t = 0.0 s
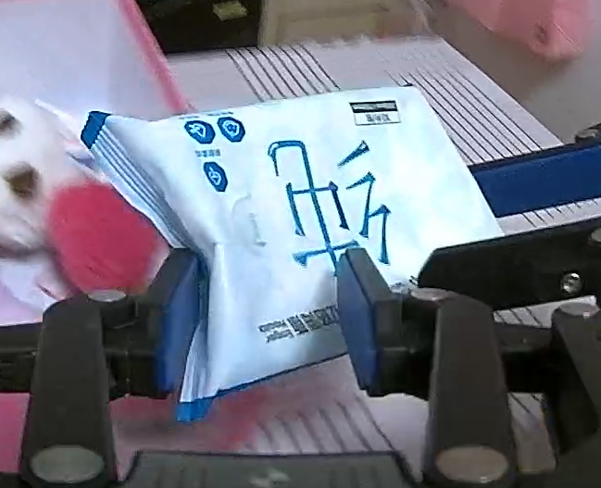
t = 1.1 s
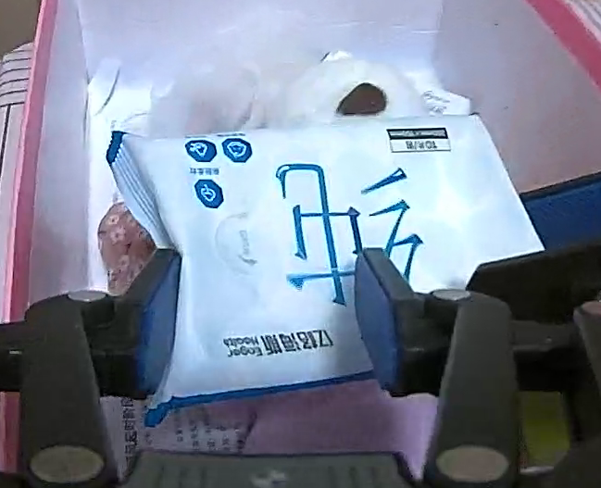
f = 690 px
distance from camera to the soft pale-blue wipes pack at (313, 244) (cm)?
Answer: About 17.4 cm.
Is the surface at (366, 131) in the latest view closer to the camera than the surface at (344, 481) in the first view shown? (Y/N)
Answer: N.
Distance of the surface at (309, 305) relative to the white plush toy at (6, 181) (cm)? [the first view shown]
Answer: About 22.7 cm.
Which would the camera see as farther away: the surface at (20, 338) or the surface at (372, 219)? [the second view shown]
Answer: The surface at (372, 219).
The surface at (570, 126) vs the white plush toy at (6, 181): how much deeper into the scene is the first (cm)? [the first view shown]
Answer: About 81.6 cm.
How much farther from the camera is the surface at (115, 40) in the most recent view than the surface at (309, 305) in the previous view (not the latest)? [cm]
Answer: 16.9 cm.
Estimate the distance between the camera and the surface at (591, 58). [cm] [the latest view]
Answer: About 24.1 cm.
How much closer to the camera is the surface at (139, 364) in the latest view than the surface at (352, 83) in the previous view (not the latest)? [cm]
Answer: 46.3 cm.
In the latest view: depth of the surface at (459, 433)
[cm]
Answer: About 7.3 cm.
